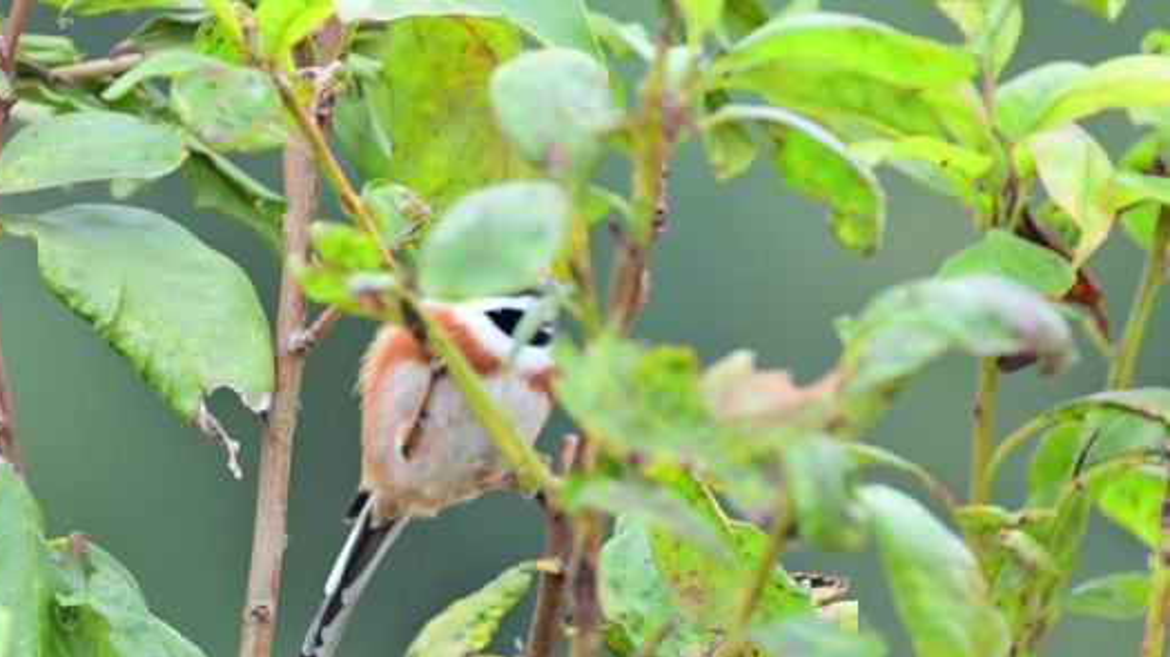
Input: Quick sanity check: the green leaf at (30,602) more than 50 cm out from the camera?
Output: yes
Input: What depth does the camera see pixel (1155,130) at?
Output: 83 cm
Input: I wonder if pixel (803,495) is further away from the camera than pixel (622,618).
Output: no
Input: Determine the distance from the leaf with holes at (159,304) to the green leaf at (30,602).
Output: 8 cm
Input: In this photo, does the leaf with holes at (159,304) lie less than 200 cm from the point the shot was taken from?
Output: yes
